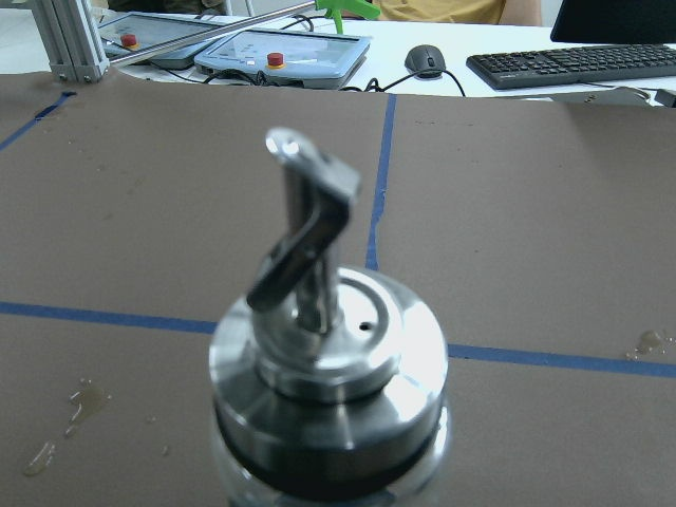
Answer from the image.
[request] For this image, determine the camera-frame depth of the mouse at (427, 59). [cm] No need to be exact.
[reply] About 93 centimetres.
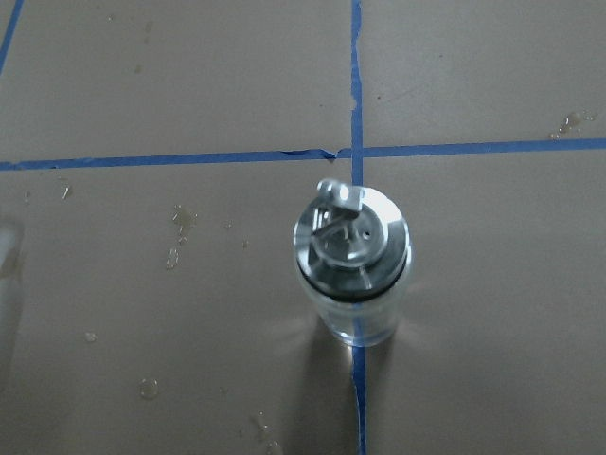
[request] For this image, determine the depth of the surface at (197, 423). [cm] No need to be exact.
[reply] About 33 centimetres.
